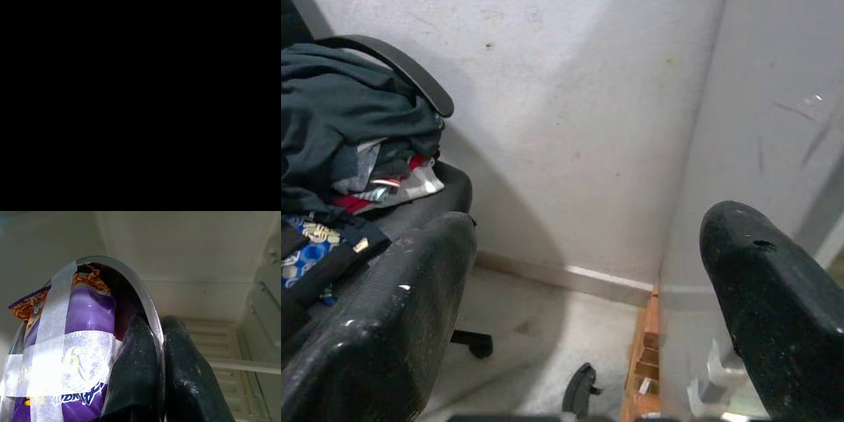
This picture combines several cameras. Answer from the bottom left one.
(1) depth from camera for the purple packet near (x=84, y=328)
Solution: The camera is 10.3 centimeters from the purple packet near (x=84, y=328).
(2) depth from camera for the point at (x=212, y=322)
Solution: The camera is 46.1 centimeters from the point at (x=212, y=322).
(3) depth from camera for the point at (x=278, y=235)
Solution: The camera is 28.7 centimeters from the point at (x=278, y=235).
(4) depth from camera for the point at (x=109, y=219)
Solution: The camera is 34.9 centimeters from the point at (x=109, y=219).
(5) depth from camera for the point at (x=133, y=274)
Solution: The camera is 10.4 centimeters from the point at (x=133, y=274).
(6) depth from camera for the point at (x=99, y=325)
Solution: The camera is 10.6 centimeters from the point at (x=99, y=325).
